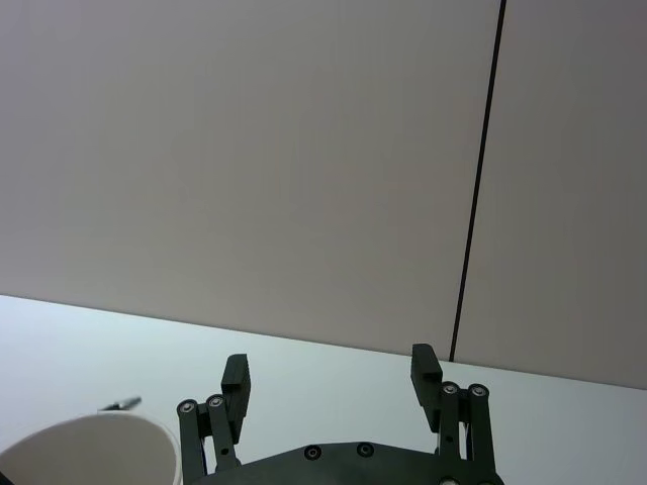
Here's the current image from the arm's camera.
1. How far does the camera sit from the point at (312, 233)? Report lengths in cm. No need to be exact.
About 42 centimeters
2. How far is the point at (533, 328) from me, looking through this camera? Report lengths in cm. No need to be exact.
About 39 centimeters
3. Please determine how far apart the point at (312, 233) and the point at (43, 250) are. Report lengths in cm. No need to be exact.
About 37 centimeters
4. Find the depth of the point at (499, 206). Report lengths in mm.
About 358 millimeters
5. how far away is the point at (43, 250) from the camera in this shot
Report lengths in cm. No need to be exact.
About 52 centimeters
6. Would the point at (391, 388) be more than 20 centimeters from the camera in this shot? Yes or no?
Yes
